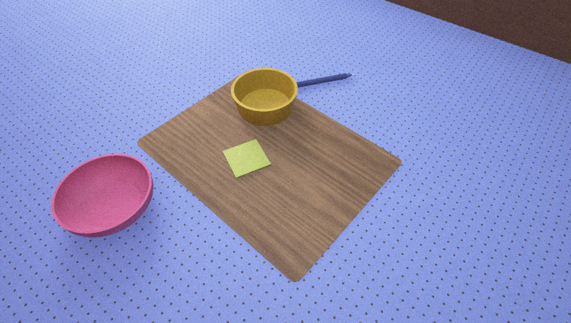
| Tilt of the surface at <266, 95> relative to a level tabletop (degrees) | 0 |
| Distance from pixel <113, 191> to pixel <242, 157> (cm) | 17 |
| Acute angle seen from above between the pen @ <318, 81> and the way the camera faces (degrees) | 74 |
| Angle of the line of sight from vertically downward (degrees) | 39 |
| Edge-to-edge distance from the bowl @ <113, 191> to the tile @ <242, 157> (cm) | 10 |
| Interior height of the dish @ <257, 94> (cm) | 3 |
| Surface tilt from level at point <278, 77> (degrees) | 79 |
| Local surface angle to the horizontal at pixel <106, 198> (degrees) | 0 |
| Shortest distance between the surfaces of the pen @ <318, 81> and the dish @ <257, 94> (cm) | 1 |
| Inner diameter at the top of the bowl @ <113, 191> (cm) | 10 |
